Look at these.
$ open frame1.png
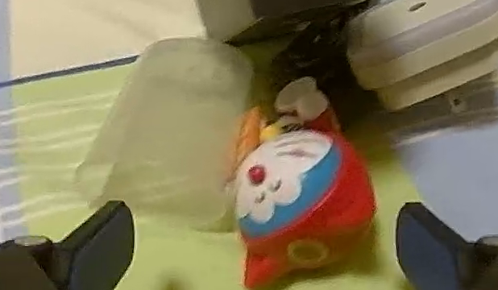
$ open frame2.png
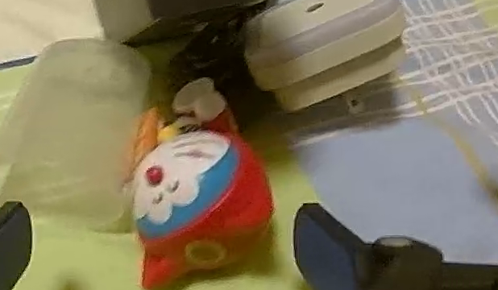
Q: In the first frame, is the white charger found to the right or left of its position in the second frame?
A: right
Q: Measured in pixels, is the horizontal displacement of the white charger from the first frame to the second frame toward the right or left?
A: left
